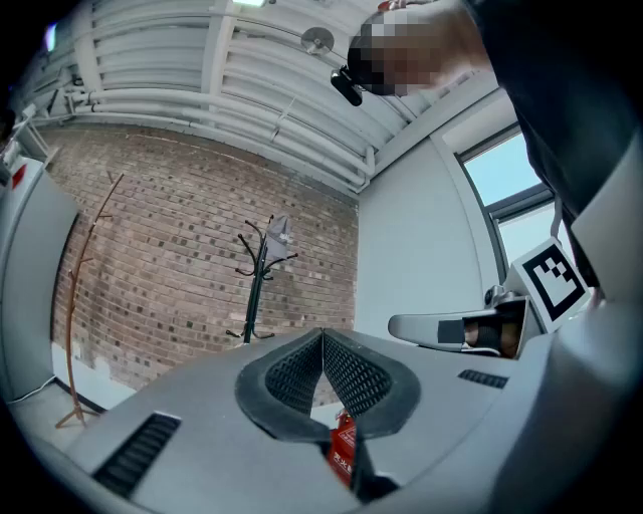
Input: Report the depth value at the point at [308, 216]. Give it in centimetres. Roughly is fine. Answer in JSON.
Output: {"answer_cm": 145}
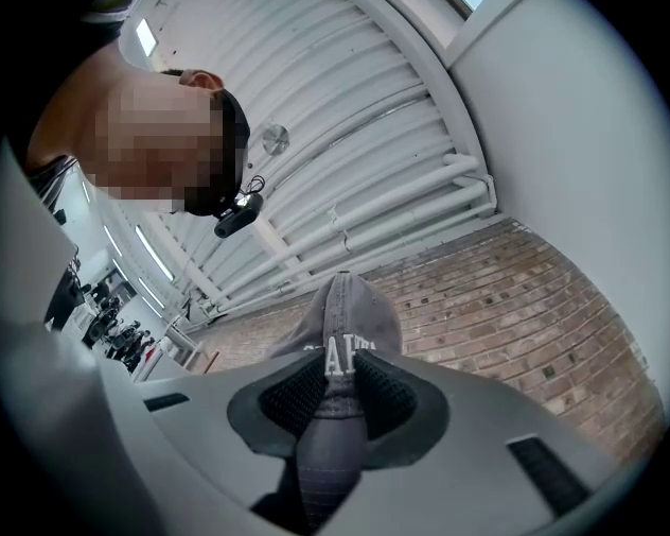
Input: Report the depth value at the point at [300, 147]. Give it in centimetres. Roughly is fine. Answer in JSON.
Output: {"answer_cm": 116}
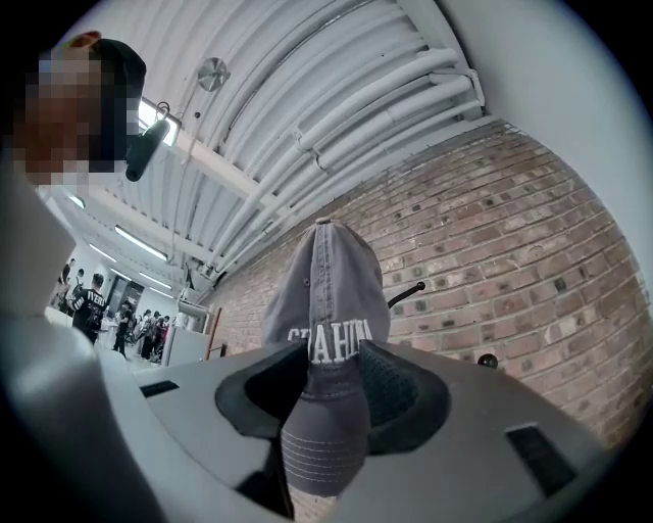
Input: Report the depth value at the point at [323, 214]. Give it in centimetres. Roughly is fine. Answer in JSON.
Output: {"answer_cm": 117}
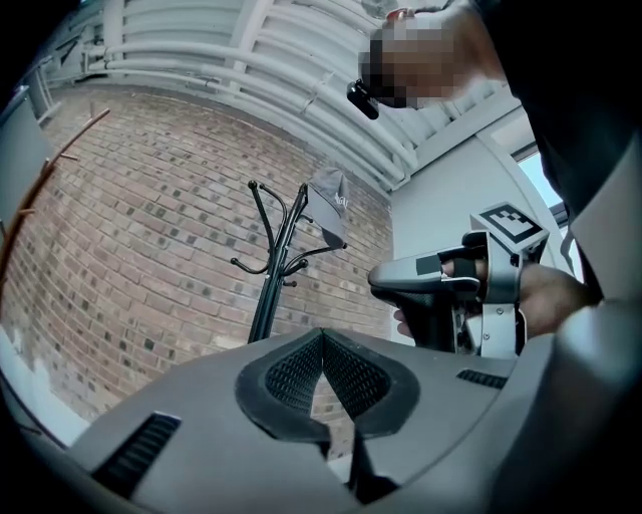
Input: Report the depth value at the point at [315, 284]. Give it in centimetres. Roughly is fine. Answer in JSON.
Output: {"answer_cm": 80}
